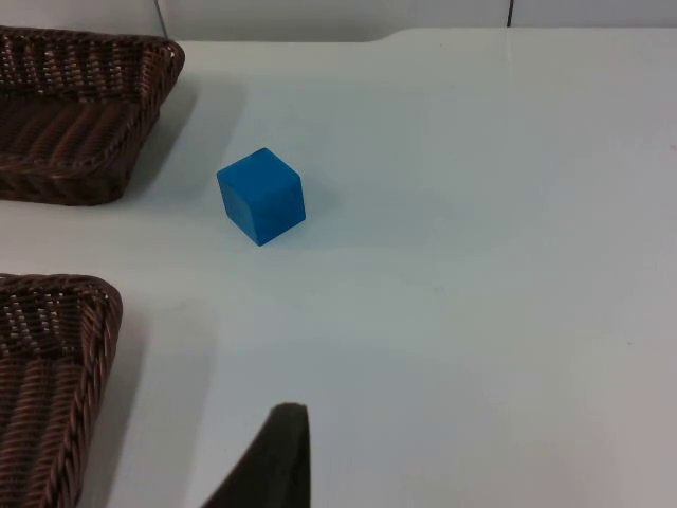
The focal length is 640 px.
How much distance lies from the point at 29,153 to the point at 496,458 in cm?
48.3

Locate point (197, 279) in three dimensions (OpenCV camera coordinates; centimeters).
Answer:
(-11.0, 0.6, 50.8)

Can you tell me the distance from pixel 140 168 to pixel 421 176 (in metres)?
0.26

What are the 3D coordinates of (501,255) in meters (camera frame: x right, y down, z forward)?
(0.129, -0.013, 0.505)

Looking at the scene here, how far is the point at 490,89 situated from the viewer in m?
0.65

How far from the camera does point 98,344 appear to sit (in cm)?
39.1

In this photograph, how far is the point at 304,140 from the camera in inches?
24.14

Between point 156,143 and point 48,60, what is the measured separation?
13.8cm

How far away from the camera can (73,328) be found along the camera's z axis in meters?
0.44

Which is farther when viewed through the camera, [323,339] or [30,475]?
[323,339]

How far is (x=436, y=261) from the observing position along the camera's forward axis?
1.657ft

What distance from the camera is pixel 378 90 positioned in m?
0.66

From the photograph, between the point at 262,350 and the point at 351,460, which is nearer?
the point at 351,460

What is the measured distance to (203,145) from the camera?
616mm

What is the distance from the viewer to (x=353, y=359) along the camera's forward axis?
45.2 centimetres

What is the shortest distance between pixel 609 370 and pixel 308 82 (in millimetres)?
416
